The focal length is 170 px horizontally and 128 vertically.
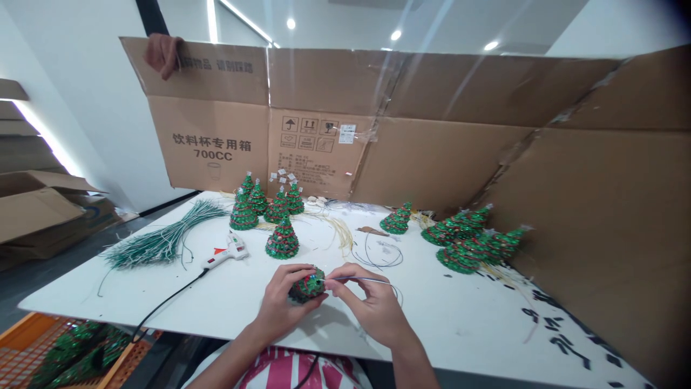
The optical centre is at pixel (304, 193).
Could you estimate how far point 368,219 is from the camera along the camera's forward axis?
0.735 metres

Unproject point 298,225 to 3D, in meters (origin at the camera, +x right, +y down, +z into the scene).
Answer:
(-0.024, 0.162, 0.641)

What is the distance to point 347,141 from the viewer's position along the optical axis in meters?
0.614

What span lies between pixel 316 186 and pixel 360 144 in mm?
275

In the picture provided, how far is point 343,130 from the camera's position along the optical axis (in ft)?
1.960

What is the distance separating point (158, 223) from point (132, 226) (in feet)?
4.611

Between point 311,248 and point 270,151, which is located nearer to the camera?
point 311,248

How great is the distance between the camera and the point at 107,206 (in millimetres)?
1410

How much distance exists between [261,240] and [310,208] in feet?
0.951

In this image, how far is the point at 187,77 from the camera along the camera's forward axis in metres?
0.563

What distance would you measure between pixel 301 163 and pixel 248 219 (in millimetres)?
358

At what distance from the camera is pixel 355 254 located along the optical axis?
53.3 cm

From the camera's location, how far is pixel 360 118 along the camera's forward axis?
0.561 metres

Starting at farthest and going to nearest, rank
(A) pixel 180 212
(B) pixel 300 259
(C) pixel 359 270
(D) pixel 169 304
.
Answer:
(A) pixel 180 212 → (B) pixel 300 259 → (D) pixel 169 304 → (C) pixel 359 270

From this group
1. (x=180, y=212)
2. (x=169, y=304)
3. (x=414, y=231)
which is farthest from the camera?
(x=414, y=231)

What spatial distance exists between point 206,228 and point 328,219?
452 millimetres

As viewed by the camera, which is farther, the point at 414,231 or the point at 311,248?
the point at 414,231

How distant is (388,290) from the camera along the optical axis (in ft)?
0.731

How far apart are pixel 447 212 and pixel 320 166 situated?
24.85 inches

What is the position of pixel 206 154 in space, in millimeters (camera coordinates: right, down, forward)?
(-420, -219, 726)

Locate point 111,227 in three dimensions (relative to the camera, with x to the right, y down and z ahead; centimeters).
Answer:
(-169.8, 39.9, 148.0)

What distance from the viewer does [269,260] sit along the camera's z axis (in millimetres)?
469

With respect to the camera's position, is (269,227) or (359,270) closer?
(359,270)
